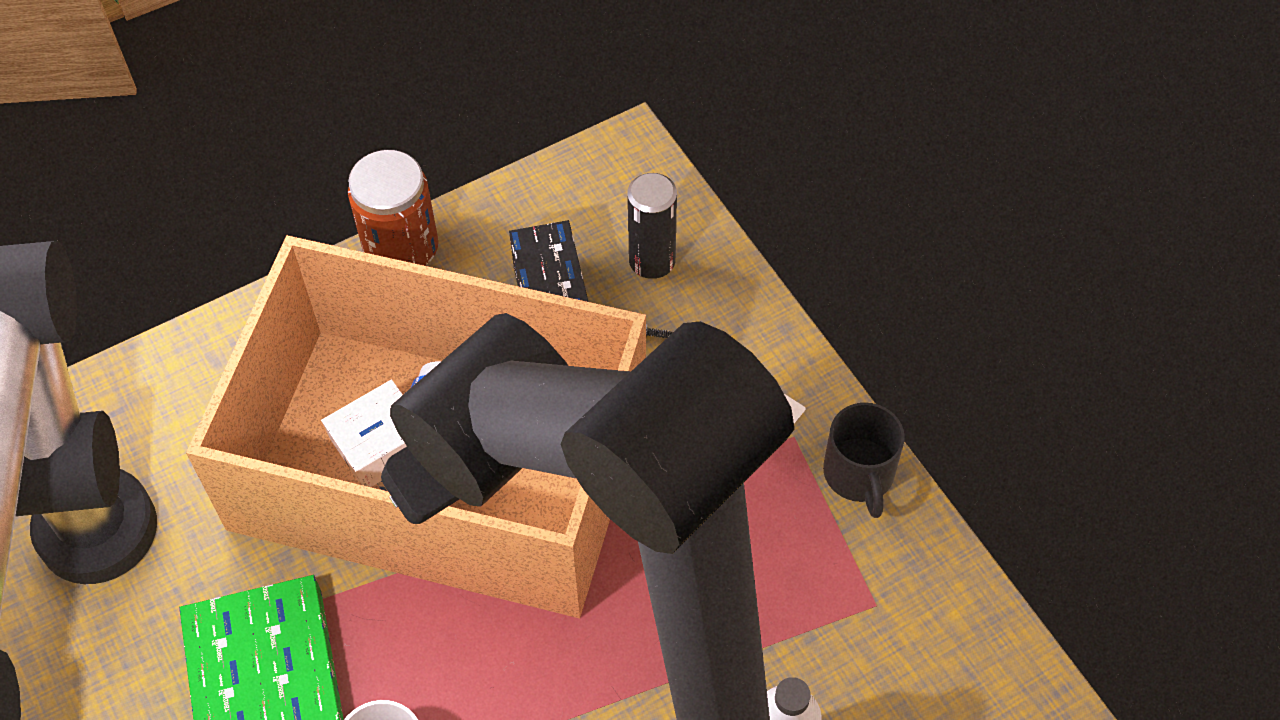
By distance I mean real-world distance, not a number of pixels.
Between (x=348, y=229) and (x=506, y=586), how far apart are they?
1.435 meters

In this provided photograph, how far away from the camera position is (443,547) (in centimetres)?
158.3

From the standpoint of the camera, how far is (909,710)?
5.234 ft

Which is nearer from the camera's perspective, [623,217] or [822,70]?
[623,217]

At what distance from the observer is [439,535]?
156.1 cm

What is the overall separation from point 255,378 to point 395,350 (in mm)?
193

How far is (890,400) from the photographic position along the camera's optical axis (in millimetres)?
2740

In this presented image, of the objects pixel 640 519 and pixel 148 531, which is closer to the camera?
pixel 640 519

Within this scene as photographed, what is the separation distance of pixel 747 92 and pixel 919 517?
1.538 metres

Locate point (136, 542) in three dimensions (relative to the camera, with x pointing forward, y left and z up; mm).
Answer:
(1658, 507, -184)

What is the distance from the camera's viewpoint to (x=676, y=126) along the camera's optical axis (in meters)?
3.046

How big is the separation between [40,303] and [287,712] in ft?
1.451

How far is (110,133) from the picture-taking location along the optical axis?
3047 millimetres

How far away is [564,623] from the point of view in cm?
164.4

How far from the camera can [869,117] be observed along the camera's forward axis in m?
3.054

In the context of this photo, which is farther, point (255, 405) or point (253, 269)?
point (253, 269)

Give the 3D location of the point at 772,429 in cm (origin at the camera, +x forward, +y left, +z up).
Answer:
(89.3, -7.2, -3.8)

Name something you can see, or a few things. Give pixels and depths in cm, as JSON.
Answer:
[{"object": "box", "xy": [366, 433], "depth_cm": 163.3}, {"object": "jar", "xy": [393, 207], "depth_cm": 175.6}]
